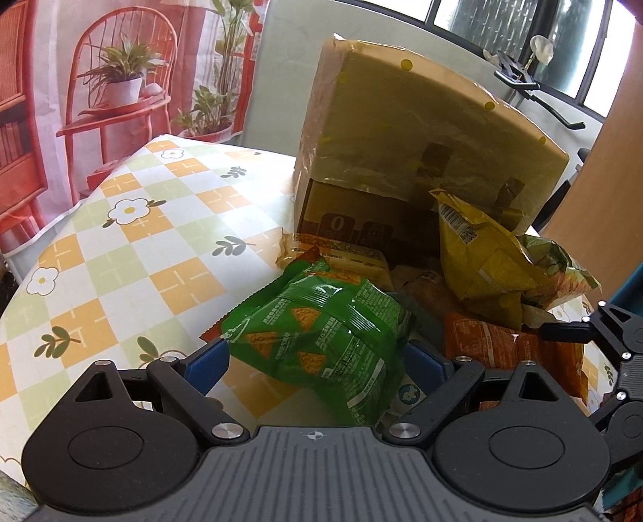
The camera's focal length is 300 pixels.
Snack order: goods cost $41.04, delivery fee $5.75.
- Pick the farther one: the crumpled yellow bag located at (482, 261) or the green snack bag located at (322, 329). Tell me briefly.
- Farther: the crumpled yellow bag
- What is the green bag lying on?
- The green bag is lying on the table covered with a checked floral cloth.
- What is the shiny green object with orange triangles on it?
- It is a green snack bag with pictures of triangular chips.
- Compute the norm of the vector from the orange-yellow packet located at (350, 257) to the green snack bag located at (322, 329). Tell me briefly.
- ~5.0in
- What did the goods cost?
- $41.04
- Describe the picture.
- A robot gripper reaches toward snack packets and a cardboard box on a table with a checked floral cloth, with a pink plant-and-chair print behind.
